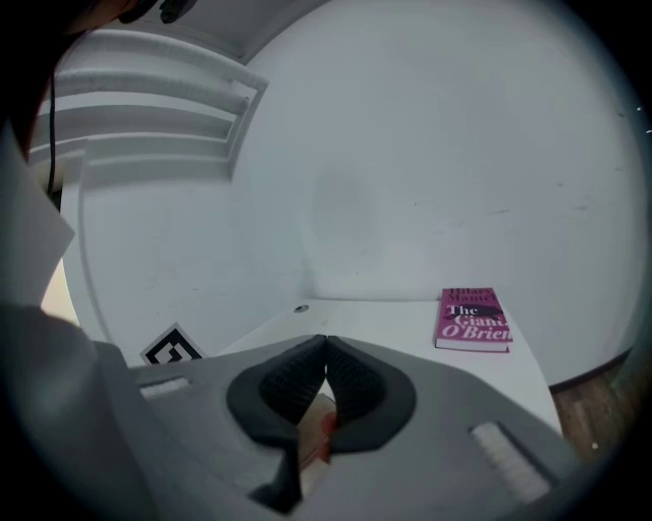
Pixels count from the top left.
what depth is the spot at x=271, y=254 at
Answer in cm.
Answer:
85.5
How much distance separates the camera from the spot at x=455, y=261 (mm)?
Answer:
408
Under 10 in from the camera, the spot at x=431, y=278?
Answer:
no
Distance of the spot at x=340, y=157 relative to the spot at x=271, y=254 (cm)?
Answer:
61.5
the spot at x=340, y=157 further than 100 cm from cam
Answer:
no
